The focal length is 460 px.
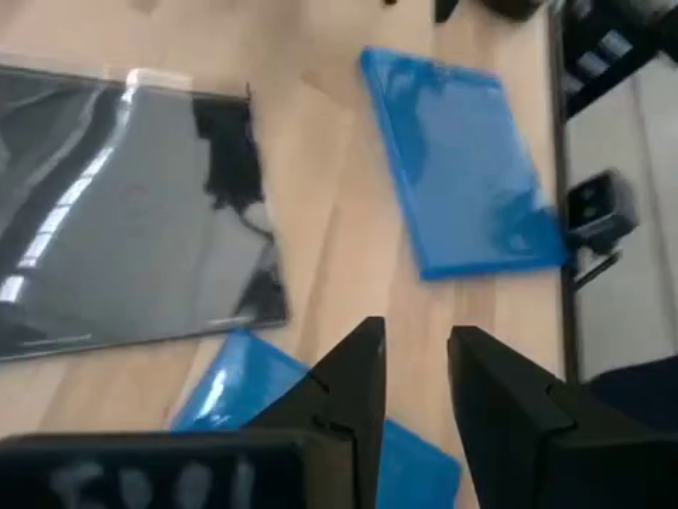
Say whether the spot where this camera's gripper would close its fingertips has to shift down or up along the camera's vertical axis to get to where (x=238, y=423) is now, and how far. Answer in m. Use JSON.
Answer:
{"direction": "down", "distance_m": 0.059}

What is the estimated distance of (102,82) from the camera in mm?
253

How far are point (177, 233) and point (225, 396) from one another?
85 millimetres

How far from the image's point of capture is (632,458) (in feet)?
0.136

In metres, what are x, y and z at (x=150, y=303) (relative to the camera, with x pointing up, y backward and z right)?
(-0.023, -0.221, -0.088)

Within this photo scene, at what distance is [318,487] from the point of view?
40 mm

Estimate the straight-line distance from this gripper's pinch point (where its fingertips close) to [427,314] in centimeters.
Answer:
19.7

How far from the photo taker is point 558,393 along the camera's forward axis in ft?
0.217

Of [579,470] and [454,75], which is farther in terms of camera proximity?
[454,75]

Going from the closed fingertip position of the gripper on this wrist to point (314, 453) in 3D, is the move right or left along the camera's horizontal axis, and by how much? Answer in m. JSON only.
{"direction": "left", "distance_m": 0.022}

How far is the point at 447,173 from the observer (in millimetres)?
343

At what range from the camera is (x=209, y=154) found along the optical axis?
268 mm

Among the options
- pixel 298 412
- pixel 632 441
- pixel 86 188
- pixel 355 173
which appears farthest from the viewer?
pixel 355 173

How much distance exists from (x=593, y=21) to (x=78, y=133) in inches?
25.58

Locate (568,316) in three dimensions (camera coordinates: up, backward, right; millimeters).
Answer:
(-51, -361, 190)

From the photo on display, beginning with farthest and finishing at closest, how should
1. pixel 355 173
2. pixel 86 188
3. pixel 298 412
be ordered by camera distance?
pixel 355 173
pixel 86 188
pixel 298 412

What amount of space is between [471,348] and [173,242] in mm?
187

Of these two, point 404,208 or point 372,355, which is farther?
point 404,208

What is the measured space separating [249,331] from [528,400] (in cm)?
18.9

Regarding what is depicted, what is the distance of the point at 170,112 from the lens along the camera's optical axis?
0.266m

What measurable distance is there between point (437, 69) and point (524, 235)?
156 millimetres

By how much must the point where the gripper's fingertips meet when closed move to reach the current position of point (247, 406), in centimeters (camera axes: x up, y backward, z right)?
(-5.3, -11.4, -6.3)

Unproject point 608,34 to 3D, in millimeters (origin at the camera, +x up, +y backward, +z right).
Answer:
(304, -599, 371)

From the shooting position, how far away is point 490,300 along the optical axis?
1.095 feet

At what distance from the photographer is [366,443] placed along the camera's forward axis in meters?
0.071

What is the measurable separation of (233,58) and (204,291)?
0.530 feet

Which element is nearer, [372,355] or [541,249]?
[372,355]
